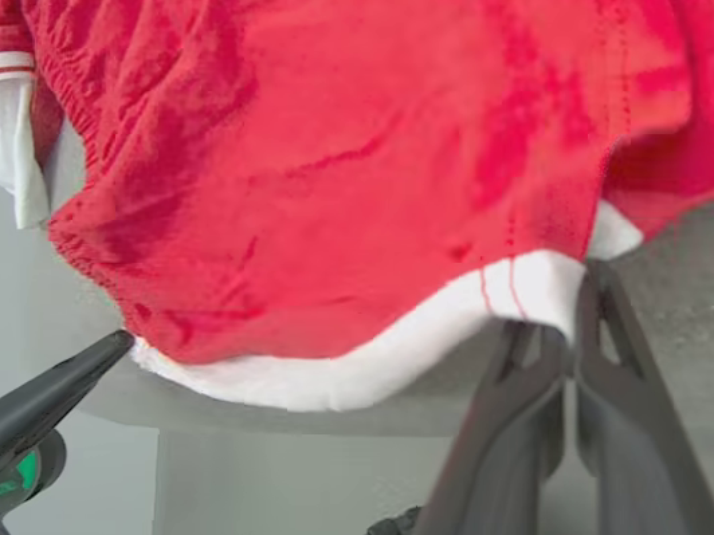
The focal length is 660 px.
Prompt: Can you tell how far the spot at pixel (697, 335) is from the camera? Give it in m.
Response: 0.122 meters

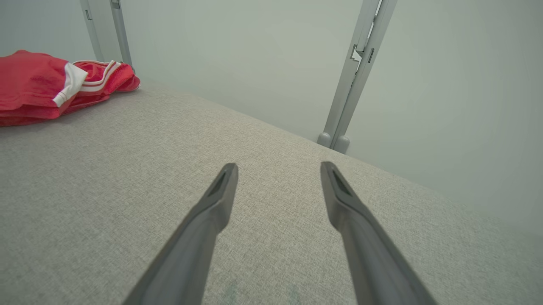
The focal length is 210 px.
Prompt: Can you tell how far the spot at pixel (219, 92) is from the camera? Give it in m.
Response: 0.785 meters

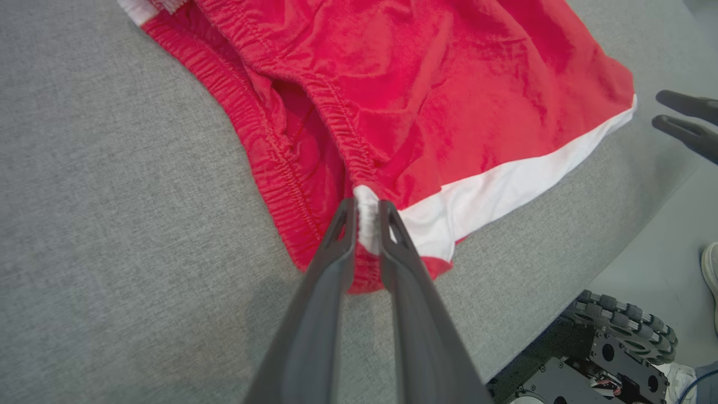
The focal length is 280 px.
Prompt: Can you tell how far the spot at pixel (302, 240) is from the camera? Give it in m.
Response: 0.130 meters

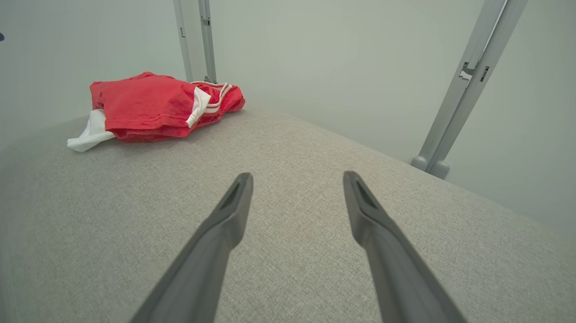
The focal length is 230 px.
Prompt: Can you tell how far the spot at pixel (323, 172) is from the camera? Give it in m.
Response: 0.320 meters

